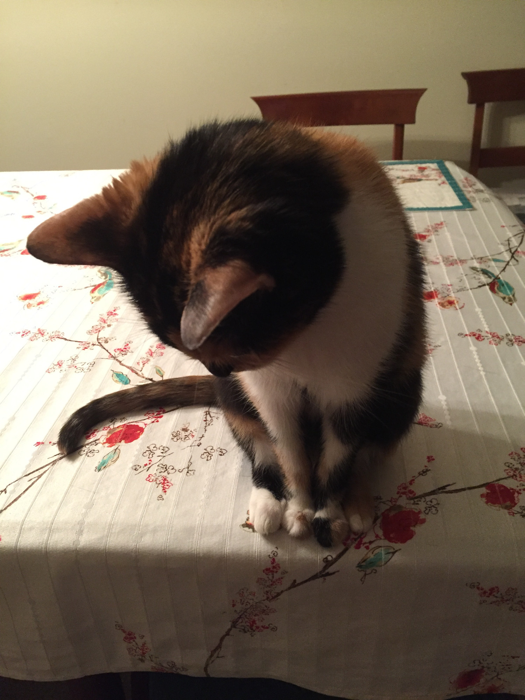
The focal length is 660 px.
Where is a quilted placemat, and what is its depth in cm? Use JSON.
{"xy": [425, 185], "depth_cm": 130.7}
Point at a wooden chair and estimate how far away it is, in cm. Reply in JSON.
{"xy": [346, 110], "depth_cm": 148.0}
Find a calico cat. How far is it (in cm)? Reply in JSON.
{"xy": [268, 305], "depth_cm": 54.0}
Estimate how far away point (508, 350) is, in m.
0.84
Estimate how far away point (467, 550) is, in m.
0.61
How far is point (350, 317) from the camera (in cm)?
59.0
